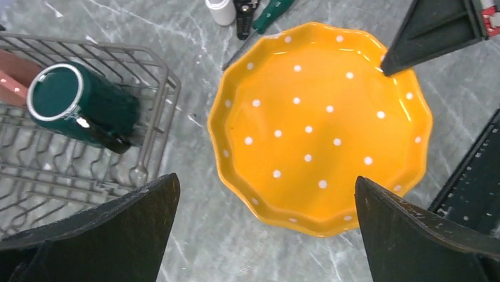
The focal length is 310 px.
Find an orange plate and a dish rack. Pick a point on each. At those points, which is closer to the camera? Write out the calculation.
Orange plate: at (318, 123), depth ≈ 28.1 cm
Dish rack: at (48, 176), depth ≈ 42.2 cm
Depths: 28.1 < 42.2
Answer: orange plate
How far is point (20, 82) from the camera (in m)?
0.389
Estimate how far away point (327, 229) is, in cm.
24.7
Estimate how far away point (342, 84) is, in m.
0.290
